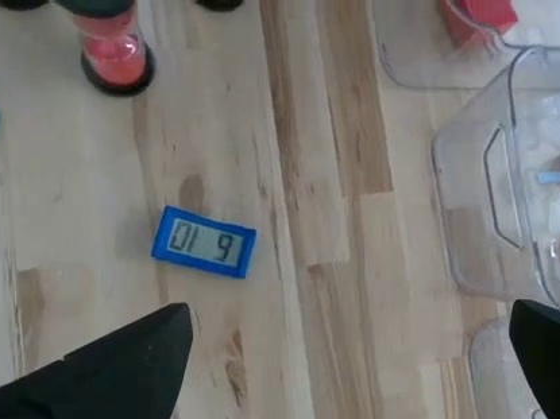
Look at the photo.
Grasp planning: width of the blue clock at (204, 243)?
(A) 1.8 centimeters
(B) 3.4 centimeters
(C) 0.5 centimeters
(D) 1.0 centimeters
(B)
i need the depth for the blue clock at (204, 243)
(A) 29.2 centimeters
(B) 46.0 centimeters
(A)
